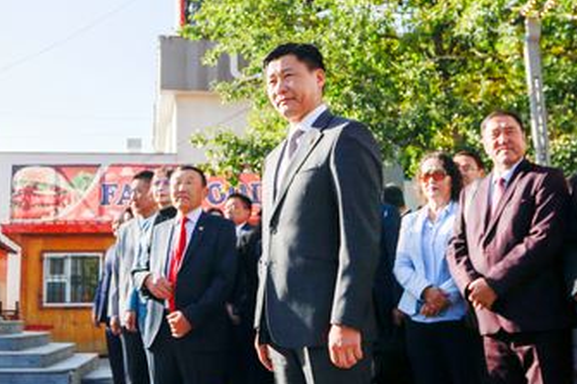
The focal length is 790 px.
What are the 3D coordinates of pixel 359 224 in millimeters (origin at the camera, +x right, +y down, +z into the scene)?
(270, 125, 3140)

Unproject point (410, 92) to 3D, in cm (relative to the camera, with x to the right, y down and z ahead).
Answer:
(200, -165, 1326)

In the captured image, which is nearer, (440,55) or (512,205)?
(512,205)

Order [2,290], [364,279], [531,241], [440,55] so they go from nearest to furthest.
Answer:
[364,279]
[531,241]
[440,55]
[2,290]

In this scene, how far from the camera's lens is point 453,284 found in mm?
5099

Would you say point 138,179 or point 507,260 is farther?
point 138,179

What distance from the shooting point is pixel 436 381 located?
16.6ft

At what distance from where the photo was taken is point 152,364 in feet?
16.7

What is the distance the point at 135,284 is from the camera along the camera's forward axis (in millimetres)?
5372

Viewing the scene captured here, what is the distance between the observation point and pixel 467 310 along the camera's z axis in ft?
16.0

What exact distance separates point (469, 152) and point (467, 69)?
25.4ft

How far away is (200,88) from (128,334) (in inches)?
827

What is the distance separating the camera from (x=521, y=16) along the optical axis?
11.2 m

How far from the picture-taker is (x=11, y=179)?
22098 millimetres

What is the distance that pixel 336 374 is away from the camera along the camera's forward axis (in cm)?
311

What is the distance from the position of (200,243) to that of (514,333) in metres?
1.95

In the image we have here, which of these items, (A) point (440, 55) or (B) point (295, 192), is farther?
(A) point (440, 55)

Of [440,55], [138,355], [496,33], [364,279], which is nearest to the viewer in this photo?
[364,279]

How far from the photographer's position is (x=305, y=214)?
3.26 meters

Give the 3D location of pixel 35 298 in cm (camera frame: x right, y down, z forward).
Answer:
(-622, 264, 1922)

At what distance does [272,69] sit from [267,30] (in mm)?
11383

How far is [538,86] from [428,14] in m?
3.27

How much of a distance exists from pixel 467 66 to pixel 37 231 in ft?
37.0
